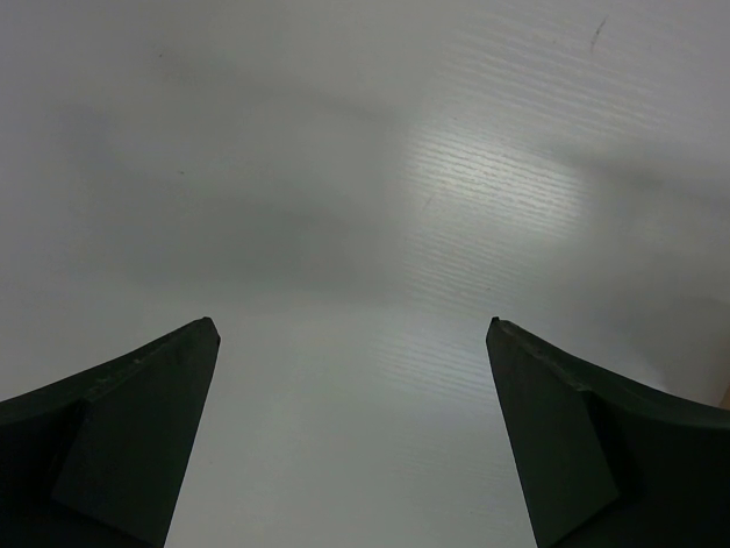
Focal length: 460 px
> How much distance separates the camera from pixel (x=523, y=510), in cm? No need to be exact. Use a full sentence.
In this image, the depth of pixel (x=523, y=510) is roughly 31 centimeters.
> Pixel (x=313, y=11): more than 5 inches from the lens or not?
Yes
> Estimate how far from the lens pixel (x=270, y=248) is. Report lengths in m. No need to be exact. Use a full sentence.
Pixel (x=270, y=248) lies at roughly 0.24 meters from the camera.
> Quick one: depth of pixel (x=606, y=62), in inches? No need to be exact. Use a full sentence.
From the lens, pixel (x=606, y=62) is about 8 inches away.
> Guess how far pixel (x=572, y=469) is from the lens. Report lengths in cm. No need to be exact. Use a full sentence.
The z-distance from the camera to pixel (x=572, y=469) is 9 centimeters.
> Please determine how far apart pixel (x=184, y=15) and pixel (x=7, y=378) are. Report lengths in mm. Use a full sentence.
The real-world distance between pixel (x=184, y=15) and pixel (x=7, y=378) is approximately 225 millimeters.
